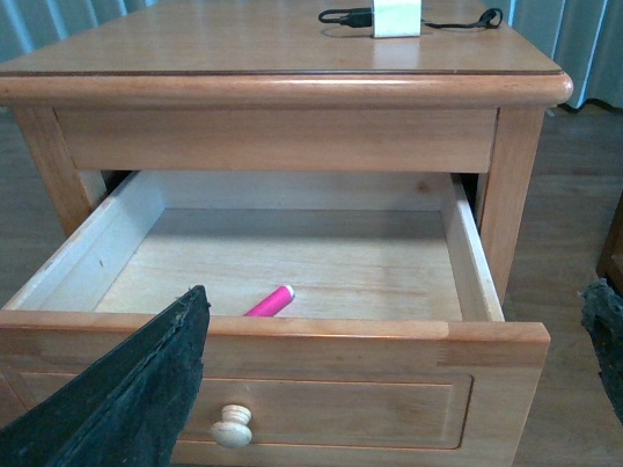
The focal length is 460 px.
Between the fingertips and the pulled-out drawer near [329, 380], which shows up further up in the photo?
The fingertips.

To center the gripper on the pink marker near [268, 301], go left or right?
left

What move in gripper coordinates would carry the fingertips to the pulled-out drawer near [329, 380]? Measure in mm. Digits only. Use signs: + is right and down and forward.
-22, 165, 107

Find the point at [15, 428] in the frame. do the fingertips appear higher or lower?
Higher.

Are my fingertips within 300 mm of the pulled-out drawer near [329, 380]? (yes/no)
Yes.

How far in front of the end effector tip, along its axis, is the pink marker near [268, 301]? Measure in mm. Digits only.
229

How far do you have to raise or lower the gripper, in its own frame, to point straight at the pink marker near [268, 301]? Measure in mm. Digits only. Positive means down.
216

